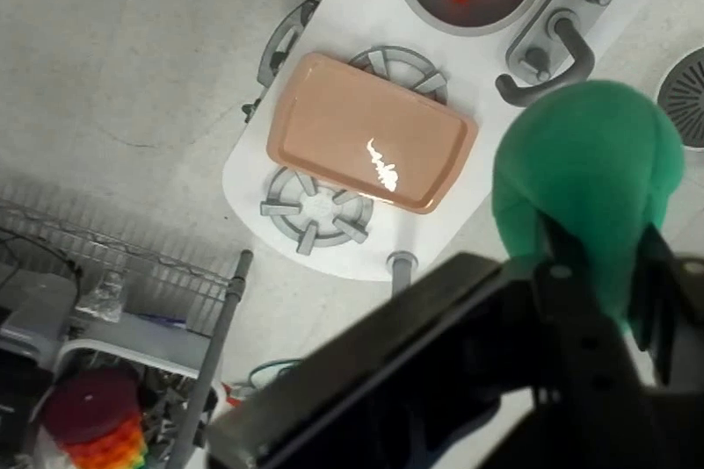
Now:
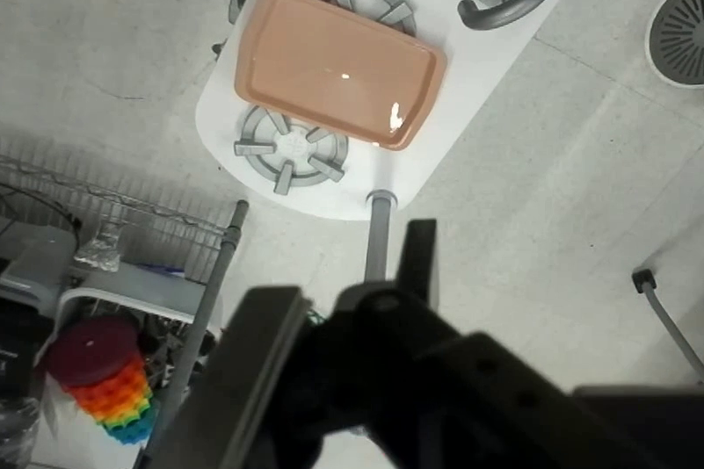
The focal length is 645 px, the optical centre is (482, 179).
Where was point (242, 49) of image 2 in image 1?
[277, 113]
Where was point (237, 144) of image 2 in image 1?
[263, 204]
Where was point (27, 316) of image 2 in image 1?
[26, 369]
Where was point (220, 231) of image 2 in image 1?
[224, 282]
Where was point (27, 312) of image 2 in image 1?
[26, 364]
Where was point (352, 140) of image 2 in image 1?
[377, 203]
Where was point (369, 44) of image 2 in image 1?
[402, 112]
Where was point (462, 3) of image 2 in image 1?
[500, 79]
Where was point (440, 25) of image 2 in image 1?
[471, 94]
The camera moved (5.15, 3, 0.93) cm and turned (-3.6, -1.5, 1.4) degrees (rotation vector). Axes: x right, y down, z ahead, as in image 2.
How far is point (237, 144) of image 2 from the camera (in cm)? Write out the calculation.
In image 1: (263, 204)
Lens distortion: small
With the camera's turn undone = (263, 204) rotated by (3.6, 1.5, -1.4) degrees = (282, 169)
Parallax in x = 282 − 237 = 45 px
Pixels from centre = 282 − 482 = -200 px
Depth = (focal length × move right − pixels from centre × move ahead) ÷ parallax = (645 × 5.15 − (-200) × 0.93) ÷ 45 = (3321.75 − (-186)) ÷ 45 = 3507.75 ÷ 45 = 78.0 cm
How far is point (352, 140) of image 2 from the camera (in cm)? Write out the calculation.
In image 1: (377, 203)
Lens distortion: small
With the camera's turn undone = (377, 203) rotated by (3.6, 1.5, -1.4) degrees = (394, 165)
Parallax in x = 394 − 352 = 42 px
Pixels from centre = 394 − 482 = -88 px
Depth = (focal length × move right − pixels from centre × move ahead) ÷ parallax = (645 × 5.15 − (-88) × 0.93) ÷ 42 = (3321.75 − (-81.84)) ÷ 42 = 3403.59 ÷ 42 = 81.0 cm
